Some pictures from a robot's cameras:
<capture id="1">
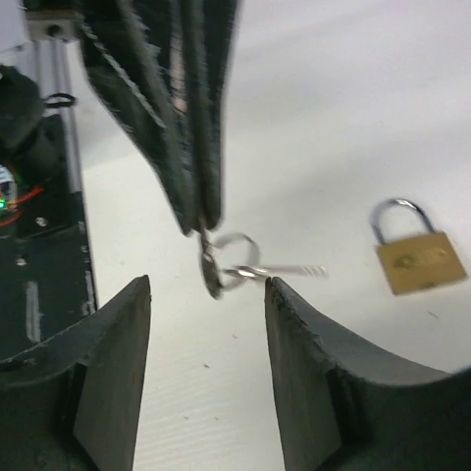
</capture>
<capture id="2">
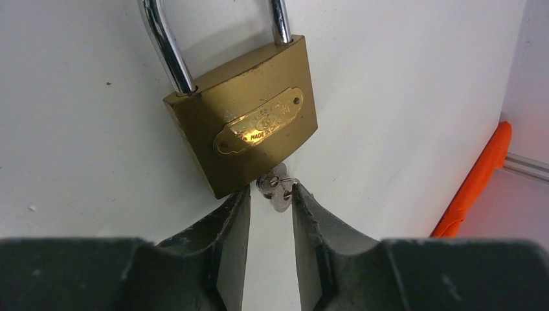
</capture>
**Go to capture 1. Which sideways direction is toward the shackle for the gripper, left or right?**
right

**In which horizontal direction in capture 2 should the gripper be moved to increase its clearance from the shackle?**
right

